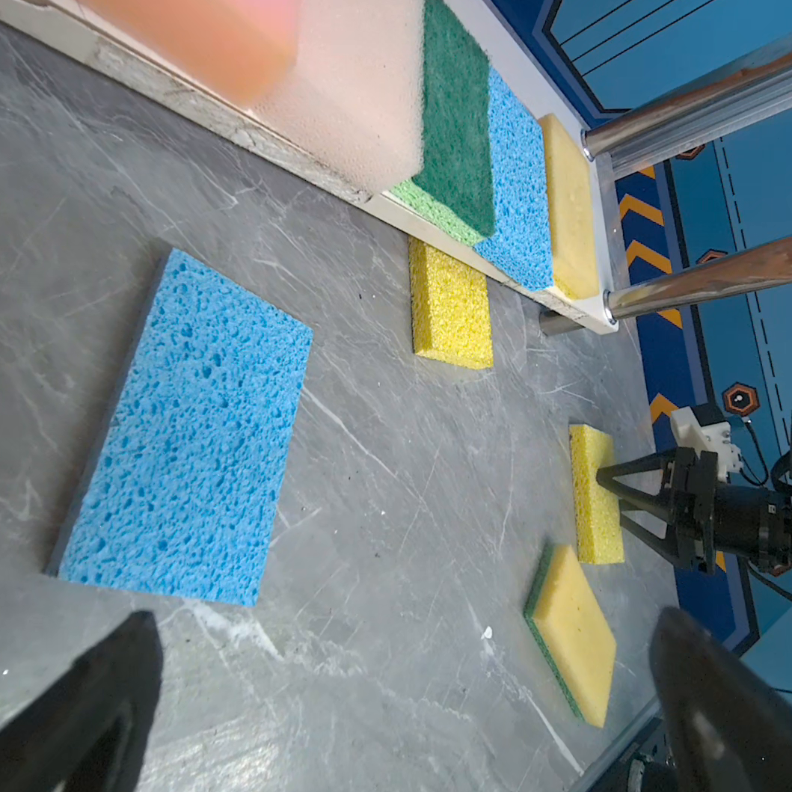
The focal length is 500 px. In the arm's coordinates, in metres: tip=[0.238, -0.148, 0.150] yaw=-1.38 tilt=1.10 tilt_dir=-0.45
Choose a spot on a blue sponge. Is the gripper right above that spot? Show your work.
Blue sponge: at (170, 523)
Spot straight below the gripper: (120, 596)
Error right in the picture: about 0.014 m
Error up in the picture: about 0.023 m
Picture right, in the arm's axes = (cos(yaw), sin(yaw)) = (cos(-1.38), sin(-1.38)) = (0.190, -0.982)
Picture up, in the arm's axes = (-sin(yaw), cos(yaw)) = (0.982, 0.190)
Move = error right * picture right + error up * picture up = 0.014 * (0.190, -0.982) + 0.023 * (0.982, 0.190) = (0.025, -0.009) m
New position = tip + move = (0.238, -0.148) + (0.025, -0.009) = (0.263, -0.157) m
Length of the move = sqrt(0.025^2 + (-0.009)^2) = 0.027 m
Lined up (within 0.02 m)? 0.027 >= 0.02, so no
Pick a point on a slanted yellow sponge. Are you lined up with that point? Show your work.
Slanted yellow sponge: at (573, 638)
Spot straight below the gripper: (120, 596)
Error right in the picture: about 0.337 m
Error up in the picture: about -0.054 m
Picture right, in the arm's axes = (cos(yaw), sin(yaw)) = (cos(-1.38), sin(-1.38)) = (0.190, -0.982)
Picture up, in the arm's axes = (-sin(yaw), cos(yaw)) = (0.982, 0.190)
Move = error right * picture right + error up * picture up = 0.337 * (0.190, -0.982) + (-0.054) * (0.982, 0.190) = (0.011, -0.341) m
New position = tip + move = (0.238, -0.148) + (0.011, -0.341) = (0.249, -0.489) m
Length of the move = sqrt(0.011^2 + (-0.341)^2) = 0.341 m
Lined up (within 0.02 m)? 0.341 >= 0.02, so no
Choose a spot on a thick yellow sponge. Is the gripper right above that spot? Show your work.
Thick yellow sponge: at (599, 520)
Spot straight below the gripper: (120, 596)
Error right in the picture: about 0.426 m
Error up in the picture: about 0.030 m
Picture right, in the arm's axes = (cos(yaw), sin(yaw)) = (cos(-1.38), sin(-1.38)) = (0.190, -0.982)
Picture up, in the arm's axes = (-sin(yaw), cos(yaw)) = (0.982, 0.190)
Move = error right * picture right + error up * picture up = 0.426 * (0.190, -0.982) + 0.030 * (0.982, 0.190) = (0.110, -0.413) m
New position = tip + move = (0.238, -0.148) + (0.110, -0.413) = (0.348, -0.561) m
Length of the move = sqrt(0.110^2 + (-0.413)^2) = 0.427 m
Lined up (within 0.02 m)? 0.427 >= 0.02, so no
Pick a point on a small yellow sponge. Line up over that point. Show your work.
Small yellow sponge: at (449, 286)
Spot straight below the gripper: (120, 596)
Error right in the picture: about 0.186 m
Error up in the picture: about 0.174 m
Picture right, in the arm's axes = (cos(yaw), sin(yaw)) = (cos(-1.38), sin(-1.38)) = (0.190, -0.982)
Picture up, in the arm's axes = (-sin(yaw), cos(yaw)) = (0.982, 0.190)
Move = error right * picture right + error up * picture up = 0.186 * (0.190, -0.982) + 0.174 * (0.982, 0.190) = (0.206, -0.150) m
New position = tip + move = (0.238, -0.148) + (0.206, -0.150) = (0.444, -0.298) m
Length of the move = sqrt(0.206^2 + (-0.150)^2) = 0.255 m
Lined up to begin with (within 0.02 m)? 0.255 >= 0.02, so no
